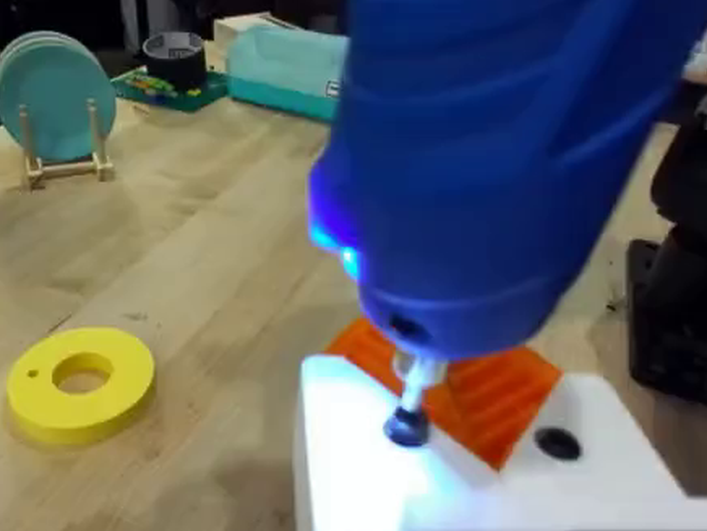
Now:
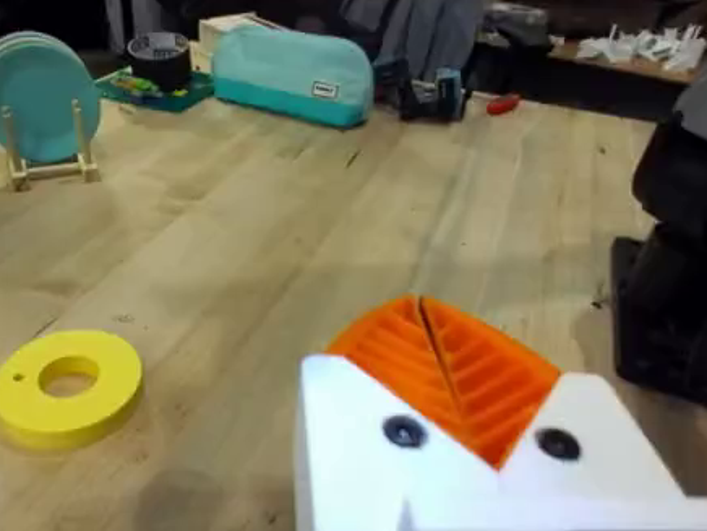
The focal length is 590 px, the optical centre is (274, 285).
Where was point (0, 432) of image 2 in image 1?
[14, 428]
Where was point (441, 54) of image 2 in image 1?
hidden
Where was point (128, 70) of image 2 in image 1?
[144, 70]
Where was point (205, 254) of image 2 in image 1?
[217, 253]
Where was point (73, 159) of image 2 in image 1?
[88, 158]
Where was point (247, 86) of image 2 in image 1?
[261, 86]
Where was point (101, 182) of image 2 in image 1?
[115, 181]
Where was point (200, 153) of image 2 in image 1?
[213, 152]
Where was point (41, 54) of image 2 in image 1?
[57, 53]
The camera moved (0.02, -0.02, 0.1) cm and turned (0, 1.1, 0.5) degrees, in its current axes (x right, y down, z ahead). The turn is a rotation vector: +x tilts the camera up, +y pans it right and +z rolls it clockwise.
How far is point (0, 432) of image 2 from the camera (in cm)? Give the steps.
Match in image 1: (14, 428)
Lens distortion: small
Without the rotation = (14, 428) rotated by (0, -1.1, -0.5) degrees = (2, 432)
Disparity in x = 2 - 0 = 2 px, too small to triangulate
Estimated depth: about 34.9 cm
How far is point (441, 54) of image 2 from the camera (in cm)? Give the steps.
Match in image 1: hidden, so can't triangulate
Estimated depth: about 145.6 cm
